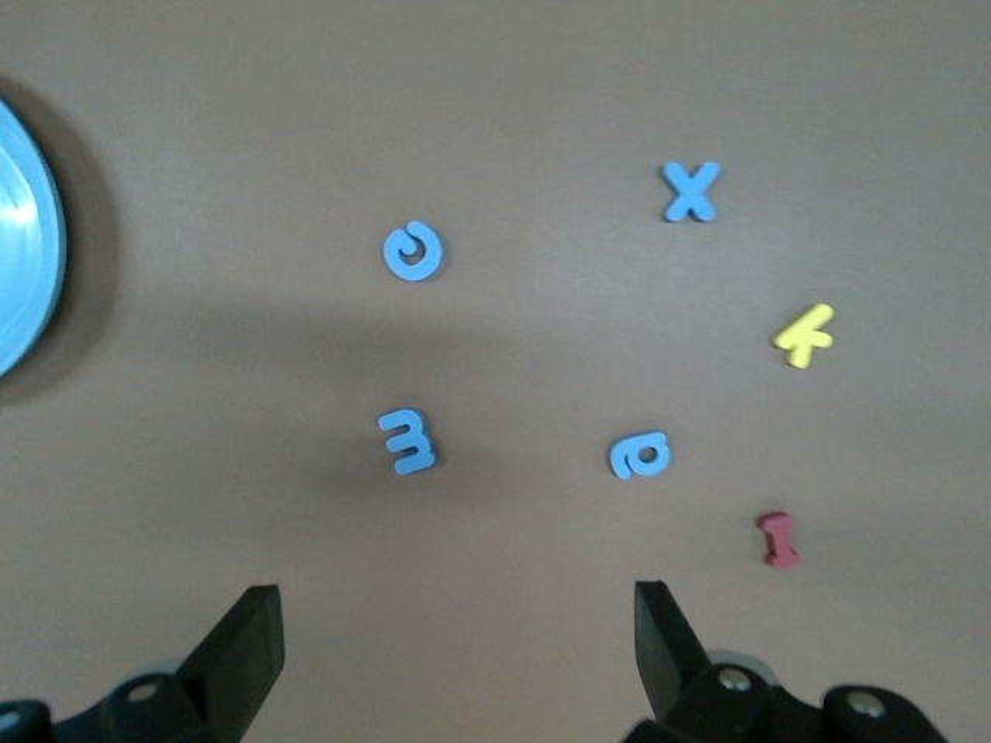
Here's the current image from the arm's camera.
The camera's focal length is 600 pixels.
With respect to the gripper, is the blue curled letter @ <627, 452> located on the left or on the right? Reply in plain English. -> Easy: right.
Does the blue plate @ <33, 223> lie on the left-hand or right-hand side of the gripper? Reply in plain English. -> Looks like left.
How far ahead along the tool axis is the blue plate from the TCP, in mm? Reply in plain English. -> Something like 192 millimetres.
Vertical offset of the blue plate w.r.t. gripper axis, tool frame. I need it in mm. Reply in plain English. -> Go 124 millimetres up.
Along the approach vector, what's the offset from the TCP to the blue curled letter @ <627, 452>, in mm? Reply in plain English. -> Roughly 178 millimetres.
